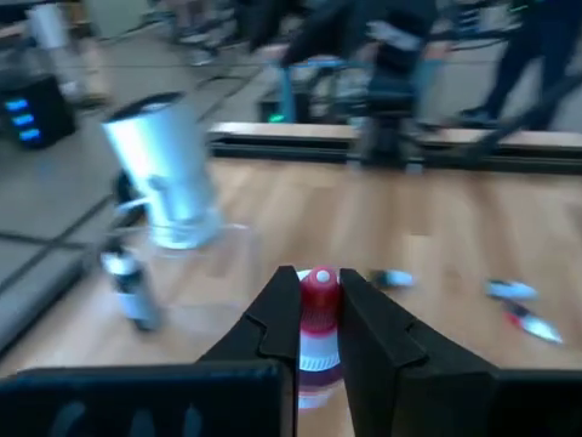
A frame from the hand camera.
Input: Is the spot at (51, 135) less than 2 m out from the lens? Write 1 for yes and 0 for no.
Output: 0
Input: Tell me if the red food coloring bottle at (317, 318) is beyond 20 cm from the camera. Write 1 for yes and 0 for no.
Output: 0
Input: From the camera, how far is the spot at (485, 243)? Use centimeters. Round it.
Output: The depth is 52 cm.
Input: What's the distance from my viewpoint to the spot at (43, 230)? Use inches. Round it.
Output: 87 in or so.
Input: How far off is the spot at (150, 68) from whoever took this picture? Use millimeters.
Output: 4718 mm, roughly.
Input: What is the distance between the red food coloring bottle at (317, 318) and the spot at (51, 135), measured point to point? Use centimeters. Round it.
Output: Roughly 379 cm in a straight line.
